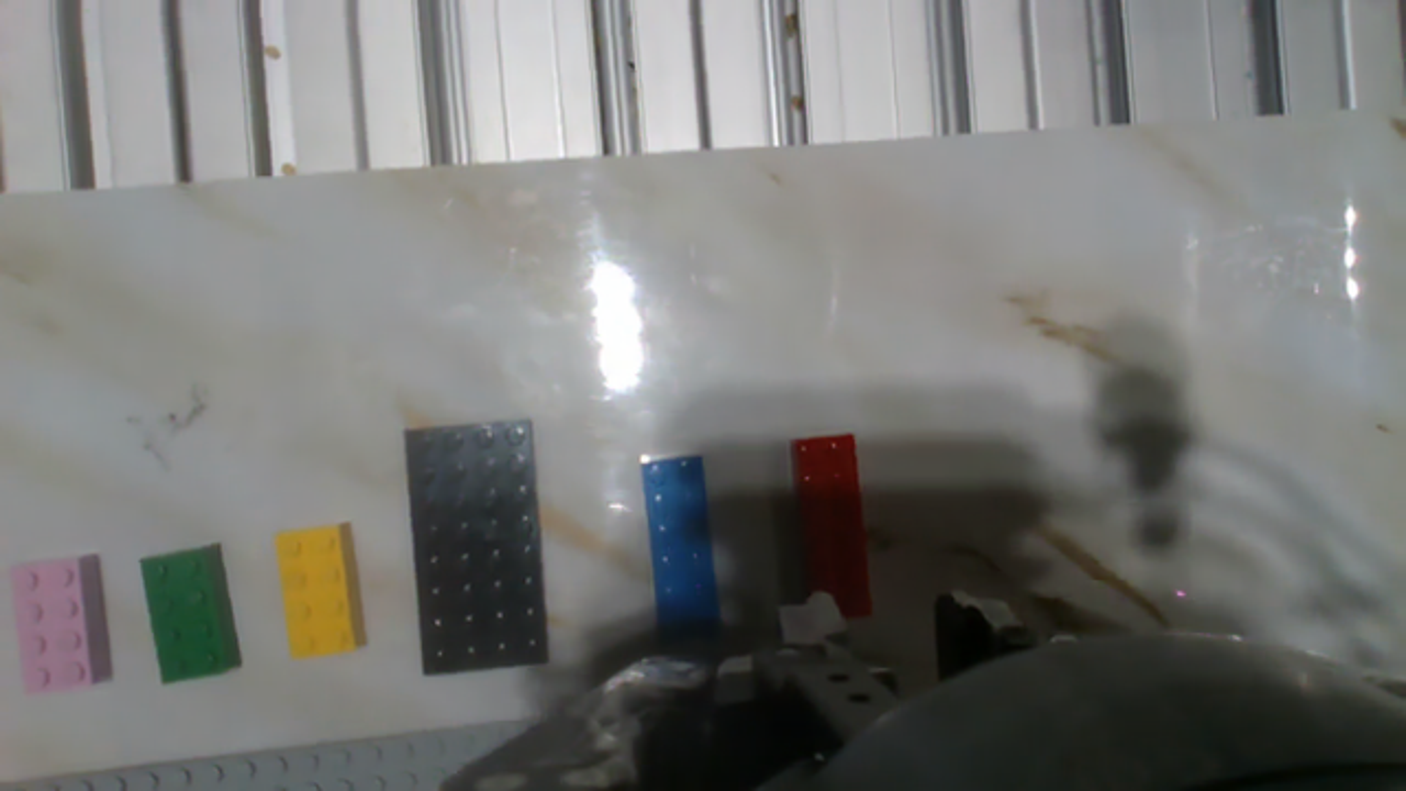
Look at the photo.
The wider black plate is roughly 3.3 cm across.
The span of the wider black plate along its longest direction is 6.4 cm.
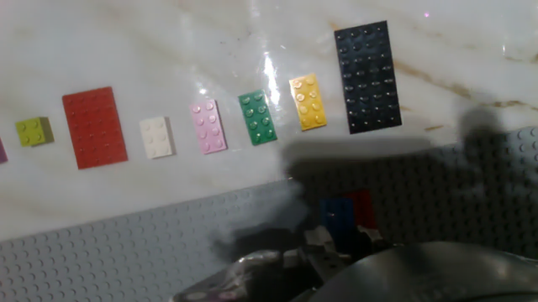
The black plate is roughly 3.2 cm across.
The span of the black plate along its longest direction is 6.4 cm.
